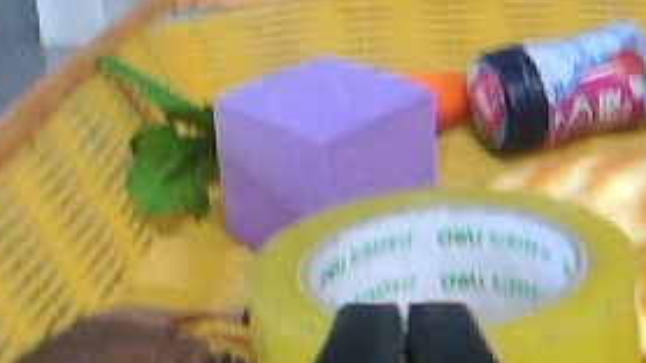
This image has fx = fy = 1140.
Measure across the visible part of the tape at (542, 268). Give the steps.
Actual size ~ 10.1 cm
Edge pixels: (252, 296), (633, 296)
Apparent size = 633 - 252 = 381 px
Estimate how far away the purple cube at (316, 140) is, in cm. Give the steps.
Actual size ~ 8.6 cm
Edge pixels: (221, 174), (434, 100)
Apparent size = sqrt((434 - 221)**2 + (174 - 100)**2) = 225 px
Depth = focal length * actual size / apparent size = 1140 * 8.6 / 225 = 43.6 cm
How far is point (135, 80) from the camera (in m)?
0.47
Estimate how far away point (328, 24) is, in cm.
58.4
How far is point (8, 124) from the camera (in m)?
0.39
